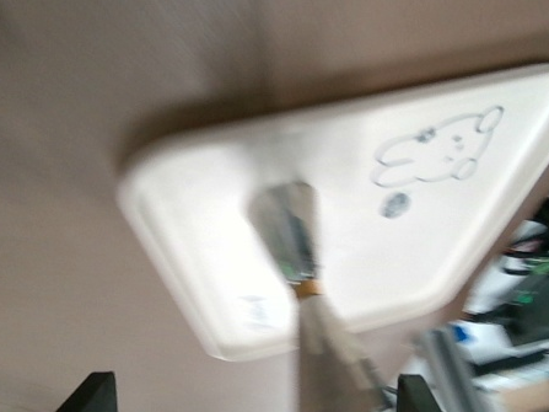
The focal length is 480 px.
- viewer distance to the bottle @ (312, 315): 20.0 cm
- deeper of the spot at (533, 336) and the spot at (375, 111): the spot at (533, 336)
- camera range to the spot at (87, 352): 37.8 cm
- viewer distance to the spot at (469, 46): 19.1 cm
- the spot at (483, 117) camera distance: 23.0 cm
